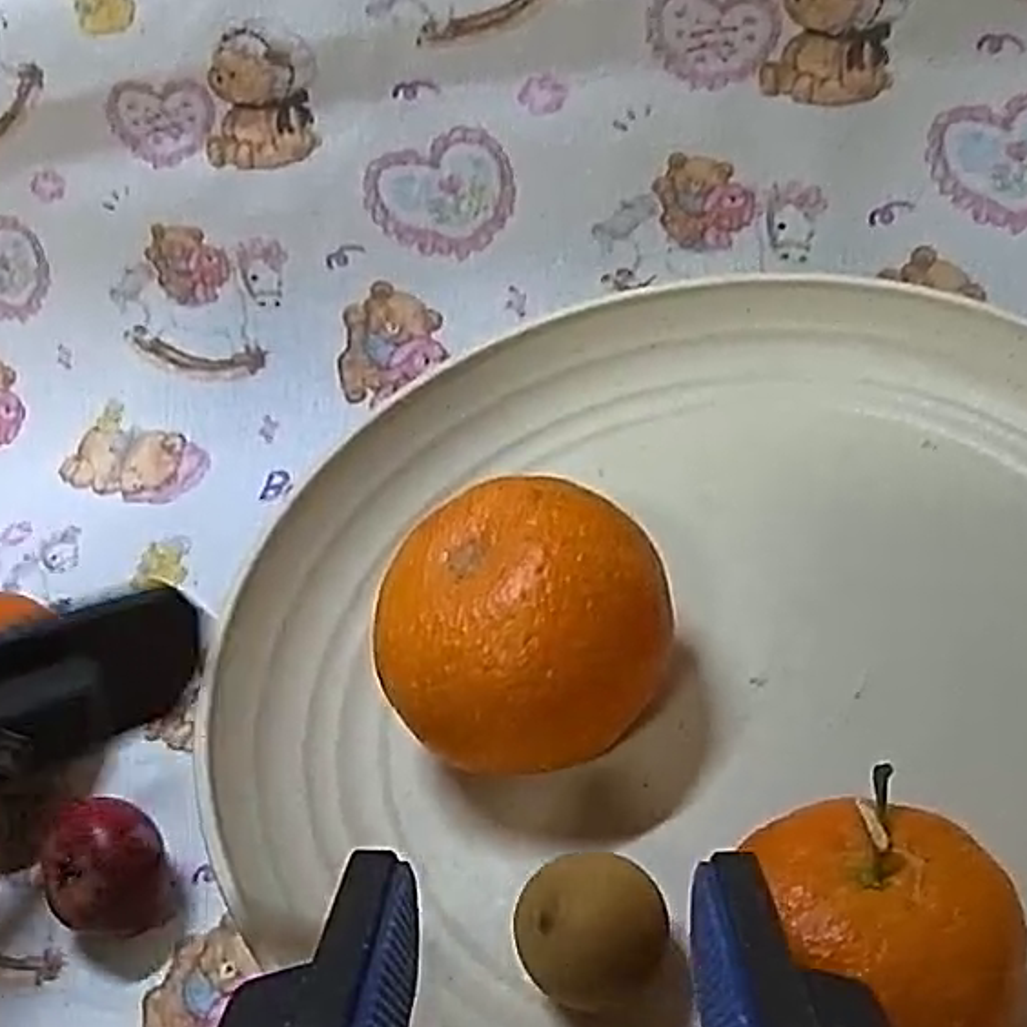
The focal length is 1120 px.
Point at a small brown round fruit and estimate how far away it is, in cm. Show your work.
Position in the image: (590, 915)
Edge pixels: (536, 875), (646, 984)
Size in pixels = sqrt((646 - 536)^2 + (984 - 875)^2) = 155 px
Real size: about 2.2 cm
Depth = focal length * real size / size in pixels = 1120 * 2.2 / 155 = 15.9 cm
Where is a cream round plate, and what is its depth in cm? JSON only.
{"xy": [944, 545], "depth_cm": 20.8}
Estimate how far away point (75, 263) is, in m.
0.275
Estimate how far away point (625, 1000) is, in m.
0.159
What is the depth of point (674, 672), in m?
0.203
